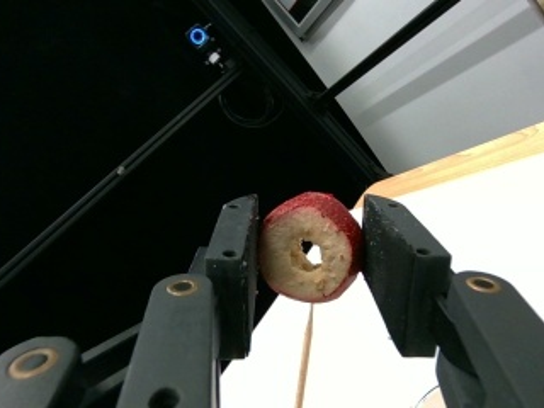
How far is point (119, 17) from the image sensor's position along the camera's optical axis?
1327mm

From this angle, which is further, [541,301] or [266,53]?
[266,53]

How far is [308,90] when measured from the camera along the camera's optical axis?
59.44 inches

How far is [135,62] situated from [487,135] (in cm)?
140.9

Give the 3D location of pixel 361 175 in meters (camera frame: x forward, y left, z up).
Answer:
(1.558, -0.378, 0.119)

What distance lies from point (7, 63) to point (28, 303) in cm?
73.7

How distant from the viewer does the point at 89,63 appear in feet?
4.127

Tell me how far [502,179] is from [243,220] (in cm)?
35.2

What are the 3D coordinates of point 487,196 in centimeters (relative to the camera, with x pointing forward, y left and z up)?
(35.5, -21.0, 0.8)

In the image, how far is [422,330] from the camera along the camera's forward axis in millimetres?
77

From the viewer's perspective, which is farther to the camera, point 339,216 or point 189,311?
point 339,216

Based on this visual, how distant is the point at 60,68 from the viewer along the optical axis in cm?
121.7

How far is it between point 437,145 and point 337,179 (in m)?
0.489

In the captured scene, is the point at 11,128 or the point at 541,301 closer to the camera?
the point at 541,301

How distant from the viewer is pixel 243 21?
1.397 meters

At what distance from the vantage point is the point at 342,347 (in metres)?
0.354

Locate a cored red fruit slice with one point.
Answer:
(311, 250)

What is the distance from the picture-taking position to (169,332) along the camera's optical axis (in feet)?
0.191
